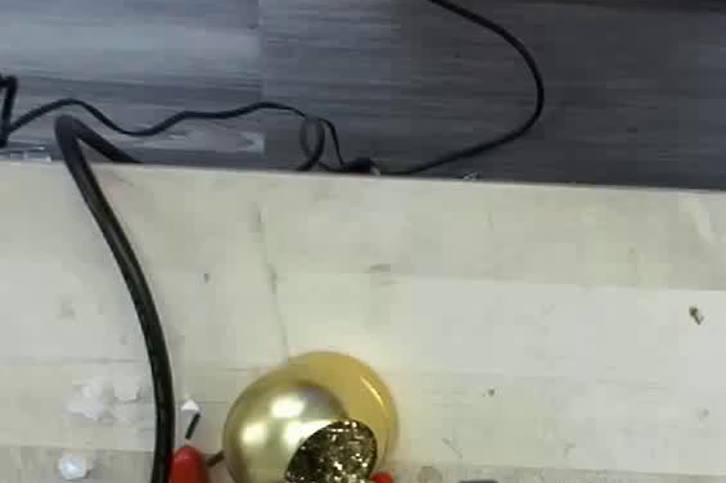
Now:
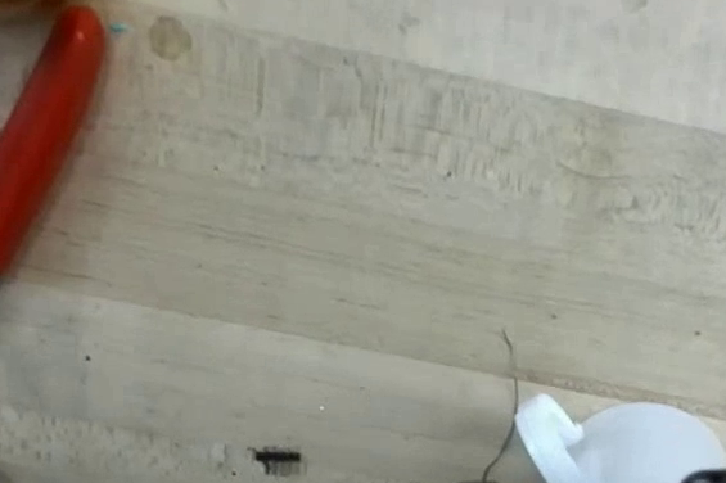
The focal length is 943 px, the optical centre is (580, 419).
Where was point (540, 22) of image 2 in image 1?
[647, 434]
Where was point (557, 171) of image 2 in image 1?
out of view
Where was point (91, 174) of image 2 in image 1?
out of view
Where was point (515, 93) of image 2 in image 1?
[637, 475]
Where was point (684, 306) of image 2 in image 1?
out of view
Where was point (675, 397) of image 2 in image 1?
out of view
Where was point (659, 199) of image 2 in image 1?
out of view
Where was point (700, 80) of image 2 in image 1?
out of view
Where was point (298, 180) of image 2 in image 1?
out of view
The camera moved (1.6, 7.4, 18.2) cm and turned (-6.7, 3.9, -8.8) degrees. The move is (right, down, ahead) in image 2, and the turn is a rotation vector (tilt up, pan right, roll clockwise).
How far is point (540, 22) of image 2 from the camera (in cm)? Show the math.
In image 1: (647, 434)
Lens distortion: small
With the camera's turn undone = (647, 434) rotated by (6.7, -3.9, 8.8) degrees = (588, 329)
Disparity in y = 329 - 22 = 307 px
Pixels from centre = 329 - 419 = -90 px
Depth = (focal length * move down - pixels from centre * move ahead) / disparity = (943 * 7.4 - (-90) * 18.2) / 307 = (6978.2 - (-1638)) / 307 = 8616.2 / 307 = 28.1 cm
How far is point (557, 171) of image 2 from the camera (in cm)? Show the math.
In image 1: out of view, so can't triangulate
Depth by eye: about 29.3 cm
